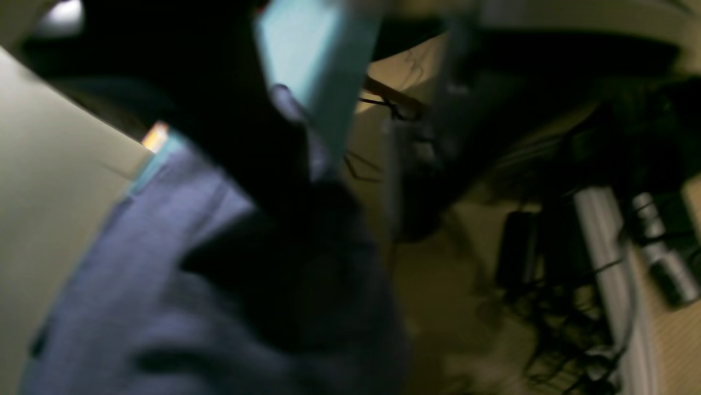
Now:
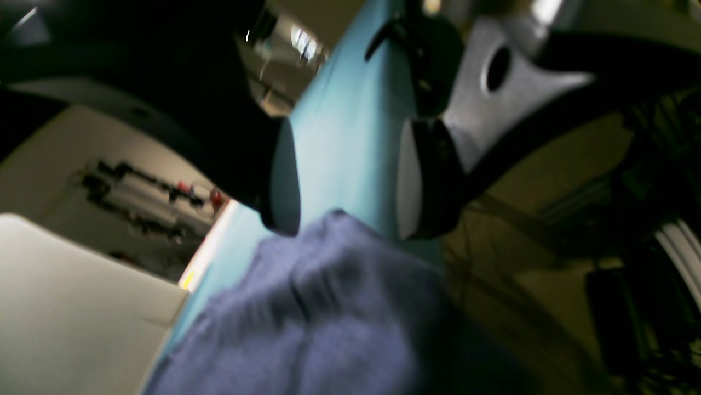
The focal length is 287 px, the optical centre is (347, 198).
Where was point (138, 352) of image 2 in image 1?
[100, 197]
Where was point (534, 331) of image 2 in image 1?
[451, 248]
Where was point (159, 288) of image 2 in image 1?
[124, 143]
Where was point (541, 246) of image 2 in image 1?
[484, 184]
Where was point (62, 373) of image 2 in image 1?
[24, 202]
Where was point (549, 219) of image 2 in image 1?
[500, 163]
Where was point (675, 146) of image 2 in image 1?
[632, 120]
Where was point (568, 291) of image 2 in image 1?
[489, 223]
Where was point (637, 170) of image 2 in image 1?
[590, 135]
